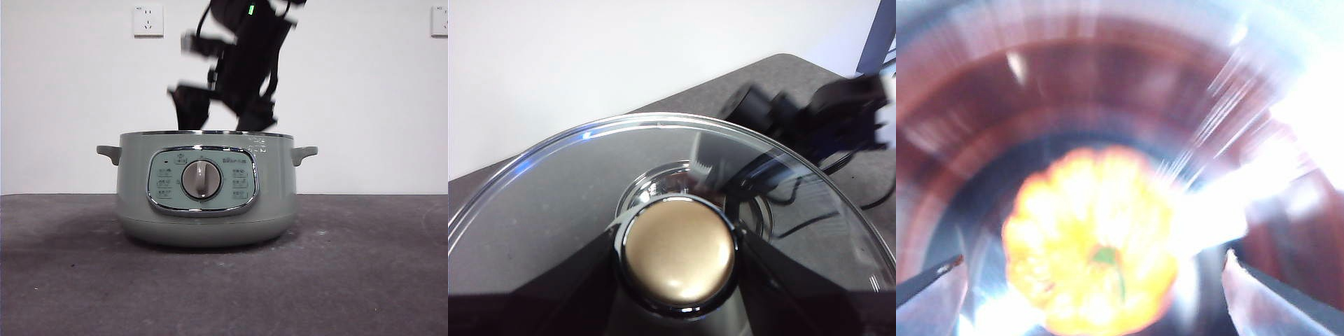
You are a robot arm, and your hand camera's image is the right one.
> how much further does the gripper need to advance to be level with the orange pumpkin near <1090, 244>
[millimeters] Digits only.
15
